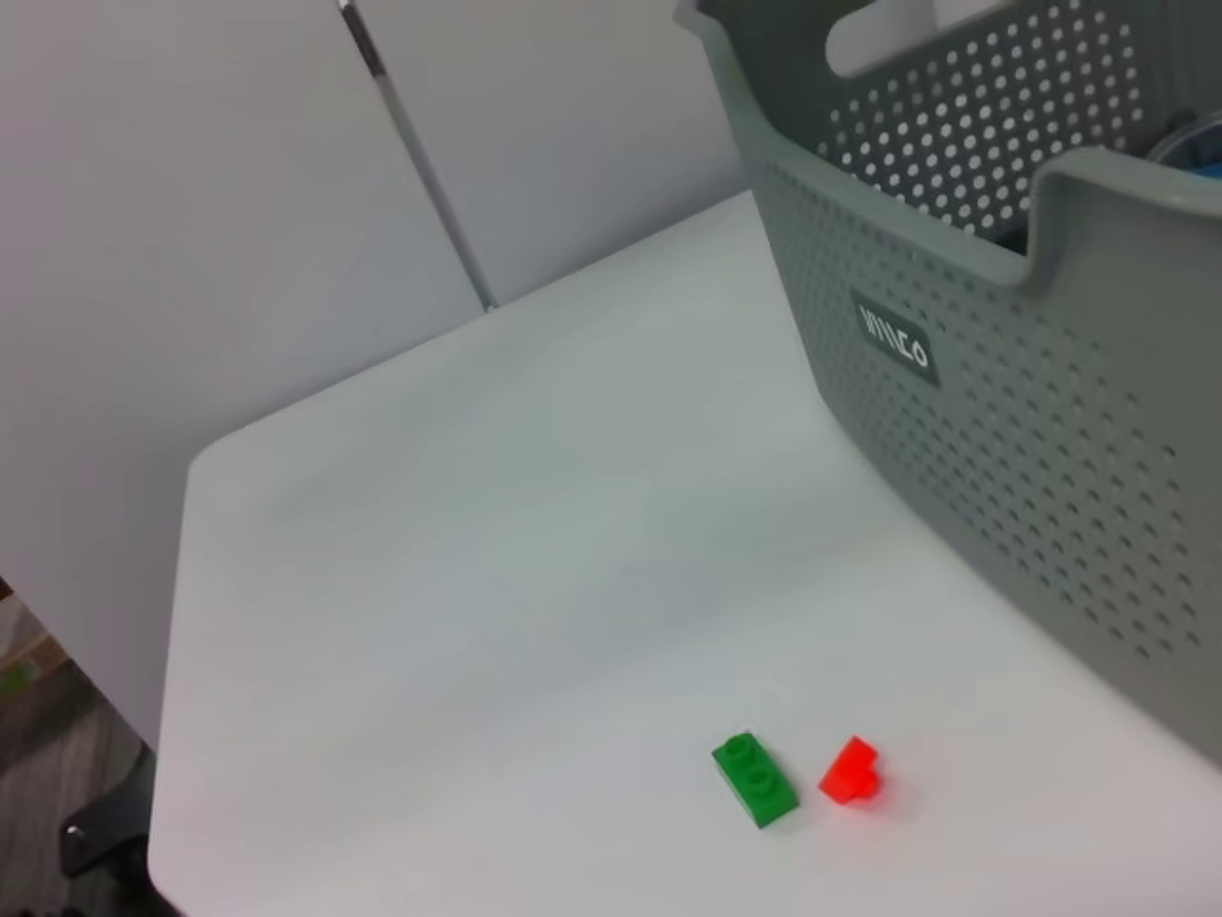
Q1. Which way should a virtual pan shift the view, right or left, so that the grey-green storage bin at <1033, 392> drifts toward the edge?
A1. left

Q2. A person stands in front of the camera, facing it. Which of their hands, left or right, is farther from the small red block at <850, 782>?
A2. right

